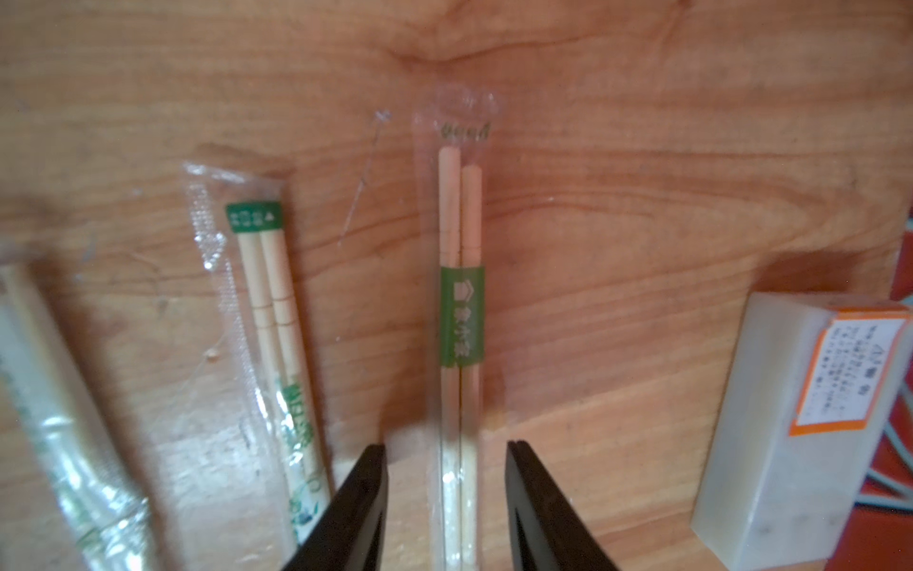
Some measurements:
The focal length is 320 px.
(1) State the lateral offset of the white labelled block located at (801, 435) with respect to the gripper tips.
Solution: 11.9 cm right
(2) The white labelled block located at (801, 435): how far in front of the fingers, along the direction the hand points?
Solution: approx. 1.3 cm
